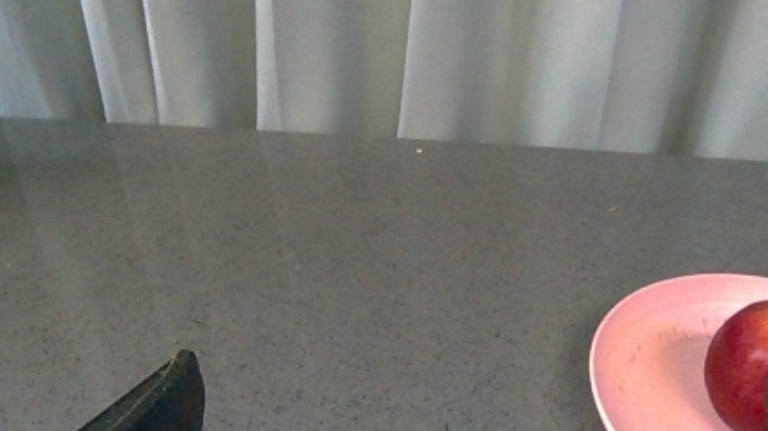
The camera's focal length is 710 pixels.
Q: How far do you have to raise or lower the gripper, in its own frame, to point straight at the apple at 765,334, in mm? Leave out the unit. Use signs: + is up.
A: -158
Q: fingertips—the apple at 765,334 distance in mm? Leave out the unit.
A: 317
